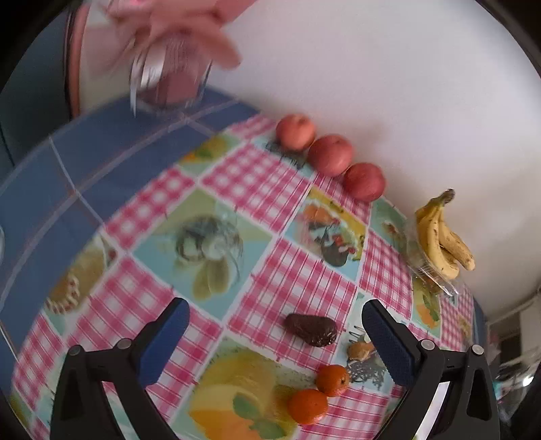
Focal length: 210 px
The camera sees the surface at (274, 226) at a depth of 10.1 inches.
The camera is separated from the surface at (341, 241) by 11.2 inches.
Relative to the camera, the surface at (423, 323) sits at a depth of 10.7 inches.
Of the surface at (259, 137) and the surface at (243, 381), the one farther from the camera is the surface at (259, 137).
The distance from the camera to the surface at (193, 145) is 10.9 inches.
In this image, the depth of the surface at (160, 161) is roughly 9.5 inches.
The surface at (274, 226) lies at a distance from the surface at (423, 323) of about 12.1 inches.
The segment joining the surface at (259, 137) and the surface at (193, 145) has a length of 4.8 inches.
